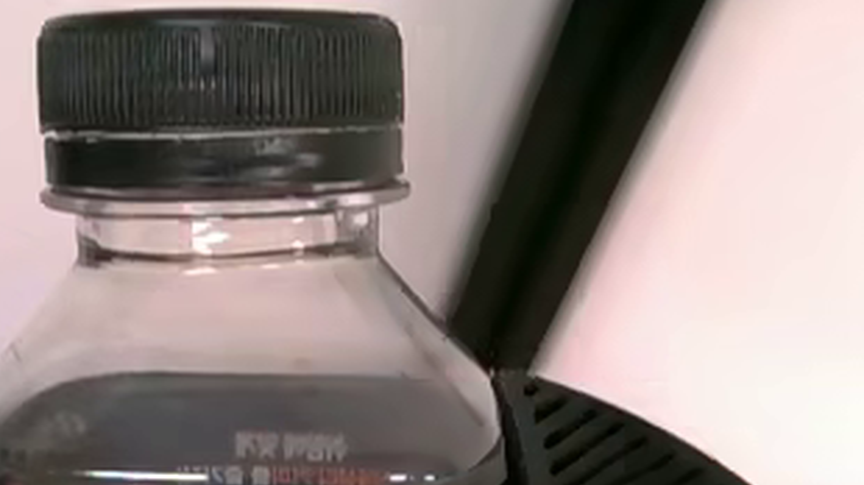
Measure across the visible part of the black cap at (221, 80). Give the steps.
Actual size ≈ 1.6 cm
Edge pixels: (221, 12), (221, 188)
Apparent size = 188 - 12 = 176 px
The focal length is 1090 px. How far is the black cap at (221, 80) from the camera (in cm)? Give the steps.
Depth = focal length · actual size / apparent size = 1090 · 1.6 / 176 = 9.9 cm
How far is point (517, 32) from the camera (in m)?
0.323
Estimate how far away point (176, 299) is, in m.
0.108
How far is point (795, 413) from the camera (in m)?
0.398
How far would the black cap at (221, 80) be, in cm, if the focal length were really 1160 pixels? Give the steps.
Depth = focal length · actual size / apparent size = 1160 · 1.6 / 176 = 10.5 cm
